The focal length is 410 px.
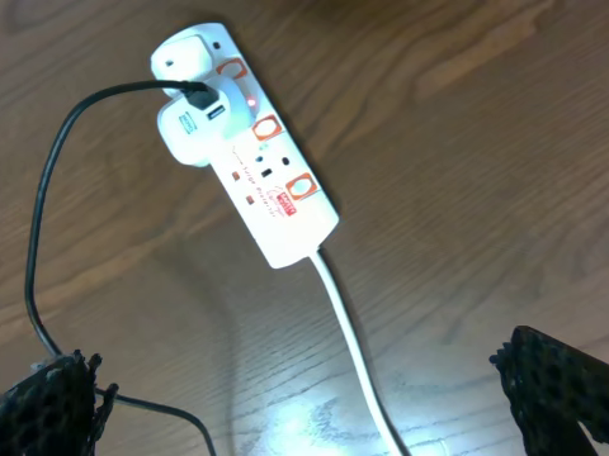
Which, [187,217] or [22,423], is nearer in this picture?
[22,423]

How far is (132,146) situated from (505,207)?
0.314 m

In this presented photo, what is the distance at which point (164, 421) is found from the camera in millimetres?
361

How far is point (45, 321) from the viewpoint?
0.371 m

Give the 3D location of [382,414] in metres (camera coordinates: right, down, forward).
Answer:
(0.064, 0.154, 0.341)

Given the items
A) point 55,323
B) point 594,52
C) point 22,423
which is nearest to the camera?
point 22,423

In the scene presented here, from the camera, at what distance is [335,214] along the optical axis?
0.326 m

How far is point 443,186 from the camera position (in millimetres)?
331

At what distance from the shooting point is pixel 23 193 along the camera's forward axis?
369 millimetres

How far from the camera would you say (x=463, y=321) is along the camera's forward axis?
1.090 ft

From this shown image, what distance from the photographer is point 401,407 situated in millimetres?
339

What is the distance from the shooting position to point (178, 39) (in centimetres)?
32.7

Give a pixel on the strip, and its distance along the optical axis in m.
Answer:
(254, 151), 0.321 m

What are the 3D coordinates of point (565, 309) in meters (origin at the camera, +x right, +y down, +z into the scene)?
(0.199, 0.063, 0.324)

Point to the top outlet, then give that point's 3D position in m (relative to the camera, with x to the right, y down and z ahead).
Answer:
(185, 58), at (-0.094, -0.135, 0.320)

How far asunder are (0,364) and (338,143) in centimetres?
37.8

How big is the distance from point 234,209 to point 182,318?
10.7 cm

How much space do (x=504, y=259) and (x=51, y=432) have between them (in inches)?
12.75

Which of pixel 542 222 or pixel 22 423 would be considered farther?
pixel 542 222
